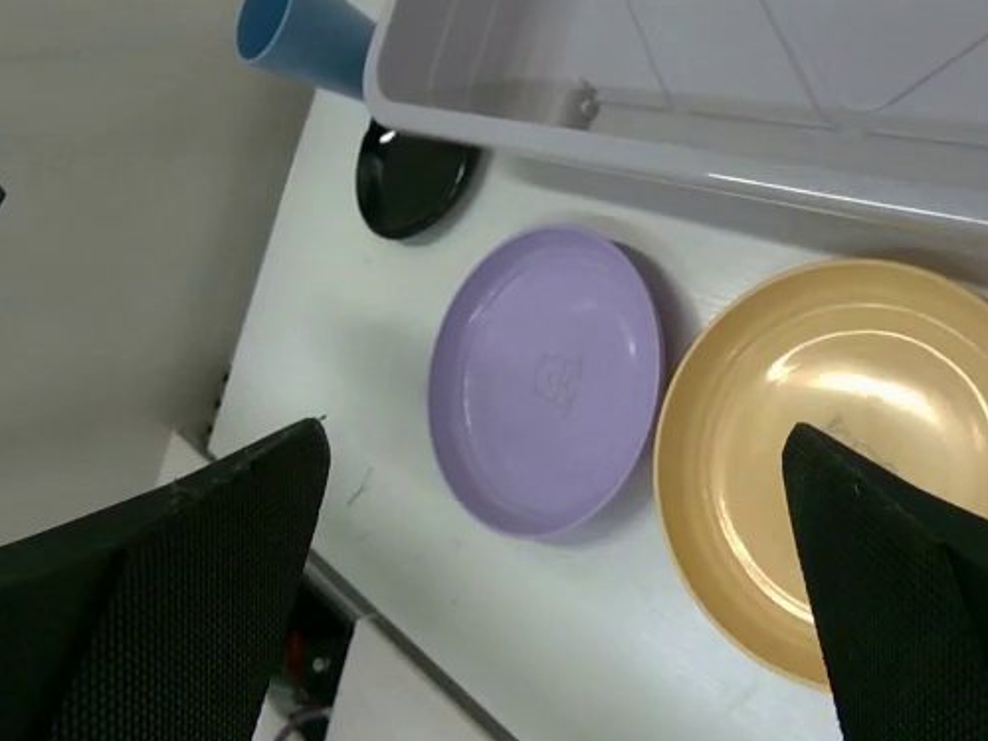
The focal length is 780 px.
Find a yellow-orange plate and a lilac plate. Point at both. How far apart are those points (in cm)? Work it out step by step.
Yellow-orange plate: at (872, 351), depth ≈ 38.2 cm
Lilac plate: at (547, 367), depth ≈ 51.9 cm
Gap across the image ≈ 16.7 cm
Depth gap = 51.9 - 38.2 = 13.7 cm
Distance = √(gap across the image² + depth gap²) = √(16.7² + 13.7²) = 21.6 cm
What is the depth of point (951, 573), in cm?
8.0
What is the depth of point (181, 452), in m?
0.83
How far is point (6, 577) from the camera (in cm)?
7.4
